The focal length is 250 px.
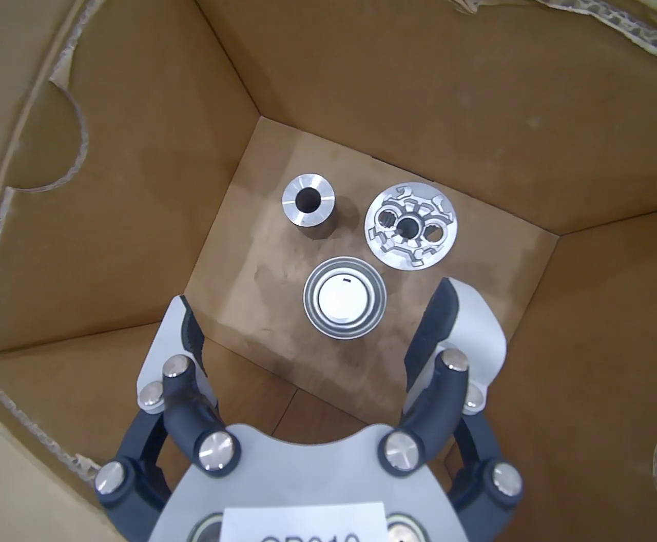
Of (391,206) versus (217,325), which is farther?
(217,325)

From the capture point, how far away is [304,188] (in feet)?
0.58

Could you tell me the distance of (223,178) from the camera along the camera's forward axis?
9.04 inches

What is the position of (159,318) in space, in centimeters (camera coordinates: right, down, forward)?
(-15.0, 4.1, 23.0)

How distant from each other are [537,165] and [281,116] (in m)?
0.20

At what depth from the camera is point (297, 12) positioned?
0.376 feet

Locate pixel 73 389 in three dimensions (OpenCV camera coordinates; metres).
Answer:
(-0.129, 0.059, 0.123)

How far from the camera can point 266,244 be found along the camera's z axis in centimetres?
23.5

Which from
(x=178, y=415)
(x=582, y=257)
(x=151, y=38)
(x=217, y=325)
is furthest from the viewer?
(x=217, y=325)

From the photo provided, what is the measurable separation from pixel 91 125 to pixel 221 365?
0.608 feet

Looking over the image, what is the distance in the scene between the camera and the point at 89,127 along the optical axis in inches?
4.63

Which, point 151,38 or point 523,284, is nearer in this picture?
point 151,38

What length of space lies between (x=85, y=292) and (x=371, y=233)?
18.9 centimetres

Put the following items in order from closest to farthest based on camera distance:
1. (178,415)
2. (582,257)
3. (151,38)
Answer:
(178,415) → (151,38) → (582,257)

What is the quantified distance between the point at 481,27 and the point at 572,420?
0.645 ft

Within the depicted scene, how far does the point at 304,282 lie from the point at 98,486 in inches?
7.04

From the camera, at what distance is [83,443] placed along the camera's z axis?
103mm

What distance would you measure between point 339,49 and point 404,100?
0.05 meters

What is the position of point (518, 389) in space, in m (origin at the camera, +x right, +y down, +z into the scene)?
(0.143, 0.082, 0.172)

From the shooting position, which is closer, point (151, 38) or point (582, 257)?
point (151, 38)

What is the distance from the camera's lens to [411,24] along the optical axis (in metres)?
0.10

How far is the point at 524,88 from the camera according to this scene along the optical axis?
0.10 m

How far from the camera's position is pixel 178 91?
152 millimetres
